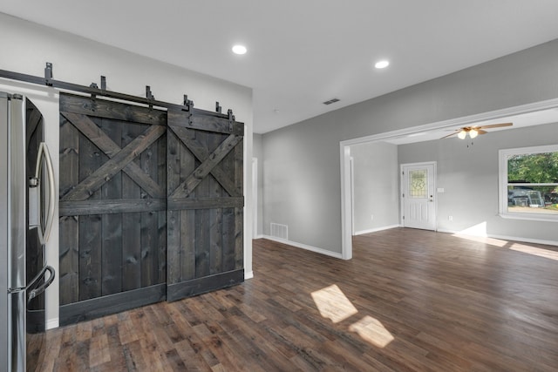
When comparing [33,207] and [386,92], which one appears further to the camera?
[386,92]

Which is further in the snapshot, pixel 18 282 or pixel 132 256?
pixel 132 256

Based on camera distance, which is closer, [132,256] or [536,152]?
[132,256]

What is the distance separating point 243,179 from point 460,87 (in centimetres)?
302

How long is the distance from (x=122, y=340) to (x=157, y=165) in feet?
5.70

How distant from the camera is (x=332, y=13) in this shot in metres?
2.21

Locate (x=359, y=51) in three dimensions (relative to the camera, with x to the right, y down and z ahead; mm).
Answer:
(889, -1480, 2834)

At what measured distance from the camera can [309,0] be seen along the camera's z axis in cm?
206

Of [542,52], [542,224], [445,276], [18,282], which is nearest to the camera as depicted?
[18,282]

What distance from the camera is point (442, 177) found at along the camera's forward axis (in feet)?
24.1

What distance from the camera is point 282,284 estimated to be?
11.3 feet

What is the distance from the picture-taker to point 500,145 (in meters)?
6.32

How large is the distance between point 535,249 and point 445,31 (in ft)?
17.4

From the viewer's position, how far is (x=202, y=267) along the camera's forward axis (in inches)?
124

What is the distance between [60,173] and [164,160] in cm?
94

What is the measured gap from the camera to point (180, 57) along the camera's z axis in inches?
114

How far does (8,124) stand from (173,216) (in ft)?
5.51

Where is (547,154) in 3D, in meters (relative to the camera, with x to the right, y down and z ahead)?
(6.06, -0.71, 5.79)

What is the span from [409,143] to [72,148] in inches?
328

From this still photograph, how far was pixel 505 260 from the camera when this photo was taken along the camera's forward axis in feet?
14.7

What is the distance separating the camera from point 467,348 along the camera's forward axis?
2061 millimetres

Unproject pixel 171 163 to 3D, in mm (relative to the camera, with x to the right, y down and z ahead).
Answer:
(-1230, -259, 2938)

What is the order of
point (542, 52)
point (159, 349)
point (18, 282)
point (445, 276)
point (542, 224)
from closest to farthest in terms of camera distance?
1. point (18, 282)
2. point (159, 349)
3. point (542, 52)
4. point (445, 276)
5. point (542, 224)
